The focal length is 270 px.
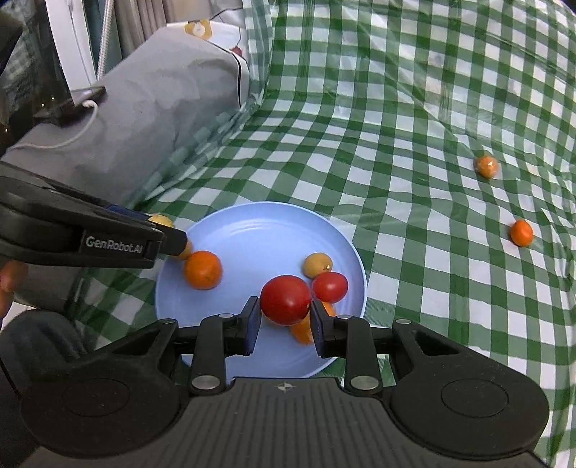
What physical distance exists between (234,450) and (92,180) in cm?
32.7

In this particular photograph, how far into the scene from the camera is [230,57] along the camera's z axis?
1.302ft

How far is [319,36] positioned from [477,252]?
48.6cm

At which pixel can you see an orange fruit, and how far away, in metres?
(202, 270), 0.244 metres

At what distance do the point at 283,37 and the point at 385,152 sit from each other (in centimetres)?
32.7

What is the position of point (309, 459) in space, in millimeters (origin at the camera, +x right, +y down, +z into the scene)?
(4, 37, 36)

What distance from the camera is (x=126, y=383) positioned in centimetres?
5.0

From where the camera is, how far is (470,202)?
0.325 m

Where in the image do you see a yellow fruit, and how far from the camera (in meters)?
(317, 265), 0.255 meters

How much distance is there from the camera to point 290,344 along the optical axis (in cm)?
22.3

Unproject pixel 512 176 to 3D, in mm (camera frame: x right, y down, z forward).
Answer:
(407, -120, 351)

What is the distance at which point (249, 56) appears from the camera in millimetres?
421

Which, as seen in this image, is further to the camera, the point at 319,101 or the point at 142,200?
the point at 319,101

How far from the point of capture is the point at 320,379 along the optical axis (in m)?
0.060

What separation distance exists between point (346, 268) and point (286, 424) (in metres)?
0.222

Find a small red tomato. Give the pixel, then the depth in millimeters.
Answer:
(329, 286), 237 millimeters

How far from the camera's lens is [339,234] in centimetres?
27.5

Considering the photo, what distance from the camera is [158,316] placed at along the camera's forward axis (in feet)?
0.703

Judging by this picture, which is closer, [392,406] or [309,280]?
[392,406]

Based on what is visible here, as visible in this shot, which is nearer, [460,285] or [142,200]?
[460,285]
